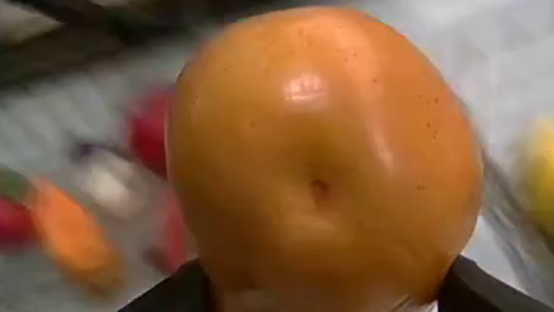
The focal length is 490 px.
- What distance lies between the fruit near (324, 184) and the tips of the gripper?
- 3.3 cm.
